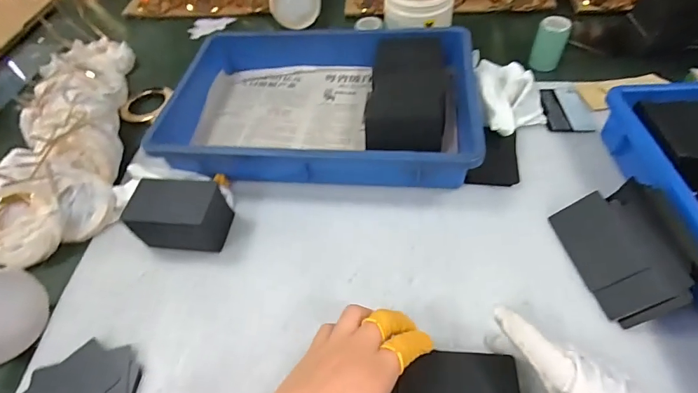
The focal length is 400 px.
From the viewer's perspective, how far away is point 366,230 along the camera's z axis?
42.4cm

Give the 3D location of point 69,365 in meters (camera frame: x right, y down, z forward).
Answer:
(-0.244, 0.148, 0.346)

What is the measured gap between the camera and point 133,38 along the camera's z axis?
2.461 ft

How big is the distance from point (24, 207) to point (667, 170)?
64.0 centimetres

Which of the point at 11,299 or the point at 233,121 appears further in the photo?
the point at 233,121

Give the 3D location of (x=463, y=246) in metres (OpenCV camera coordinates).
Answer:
(0.117, 0.051, 0.403)

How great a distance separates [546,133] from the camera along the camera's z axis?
1.589 feet

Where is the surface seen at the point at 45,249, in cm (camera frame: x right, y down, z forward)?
(-31.6, 5.5, 41.2)

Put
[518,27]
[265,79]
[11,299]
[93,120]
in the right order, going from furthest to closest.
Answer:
[518,27]
[265,79]
[93,120]
[11,299]

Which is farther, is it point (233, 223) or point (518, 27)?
point (518, 27)

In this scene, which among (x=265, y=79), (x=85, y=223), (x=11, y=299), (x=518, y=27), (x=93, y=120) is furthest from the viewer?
(x=518, y=27)

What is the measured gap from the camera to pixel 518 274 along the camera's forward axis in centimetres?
37.6

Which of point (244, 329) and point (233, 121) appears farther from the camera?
point (233, 121)

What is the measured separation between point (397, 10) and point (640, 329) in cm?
45.7

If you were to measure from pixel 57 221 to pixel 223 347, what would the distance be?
234mm

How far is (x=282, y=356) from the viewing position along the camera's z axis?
34.5 centimetres

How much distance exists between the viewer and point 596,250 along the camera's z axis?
0.368 metres

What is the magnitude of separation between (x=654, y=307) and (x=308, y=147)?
1.246ft

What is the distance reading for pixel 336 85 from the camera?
56.6 centimetres

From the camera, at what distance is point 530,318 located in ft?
1.144

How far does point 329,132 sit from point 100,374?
34.7cm

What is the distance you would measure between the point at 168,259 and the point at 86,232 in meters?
0.105

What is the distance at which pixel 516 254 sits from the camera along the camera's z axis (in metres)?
0.388
